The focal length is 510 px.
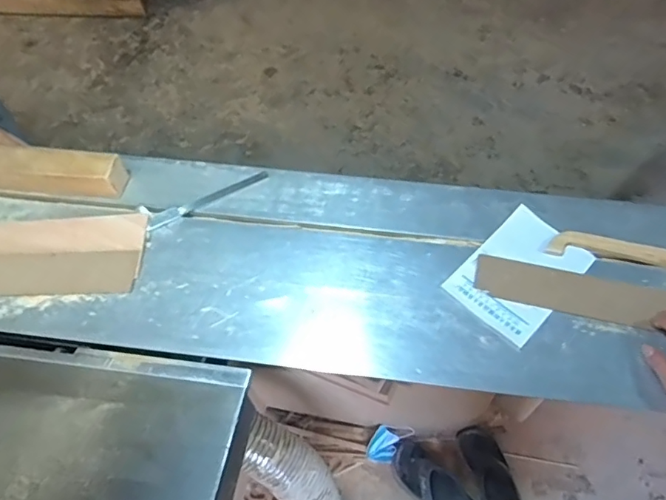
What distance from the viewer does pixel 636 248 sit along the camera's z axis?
774 mm

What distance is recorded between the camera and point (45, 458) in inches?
27.08

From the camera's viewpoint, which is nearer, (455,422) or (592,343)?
(592,343)

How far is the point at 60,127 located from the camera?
7.693ft

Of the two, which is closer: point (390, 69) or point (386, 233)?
point (386, 233)

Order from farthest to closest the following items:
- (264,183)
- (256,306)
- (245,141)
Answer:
(245,141) → (264,183) → (256,306)

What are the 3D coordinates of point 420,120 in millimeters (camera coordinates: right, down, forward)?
(403, -594, 2315)

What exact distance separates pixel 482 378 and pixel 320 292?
0.876 feet

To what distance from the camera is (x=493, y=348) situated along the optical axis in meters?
0.71

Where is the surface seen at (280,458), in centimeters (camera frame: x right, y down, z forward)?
(-10.3, 41.4, 103.0)

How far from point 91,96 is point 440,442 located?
88.96 inches

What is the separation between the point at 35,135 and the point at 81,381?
191.8 centimetres

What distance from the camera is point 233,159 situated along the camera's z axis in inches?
86.57

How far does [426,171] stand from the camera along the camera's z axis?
212.8 cm

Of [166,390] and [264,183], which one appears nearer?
[166,390]

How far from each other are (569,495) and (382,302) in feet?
3.51

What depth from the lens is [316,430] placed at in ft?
5.03

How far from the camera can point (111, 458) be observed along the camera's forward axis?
2.214ft

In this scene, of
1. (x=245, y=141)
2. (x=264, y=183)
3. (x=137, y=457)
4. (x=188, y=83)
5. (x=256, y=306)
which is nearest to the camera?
(x=137, y=457)

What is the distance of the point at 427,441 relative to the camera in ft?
4.87

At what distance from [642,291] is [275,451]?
0.73 meters

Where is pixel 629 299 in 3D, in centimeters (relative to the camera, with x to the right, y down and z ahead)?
(45.0, 7.5, 74.3)

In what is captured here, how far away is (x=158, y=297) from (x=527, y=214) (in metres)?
0.60
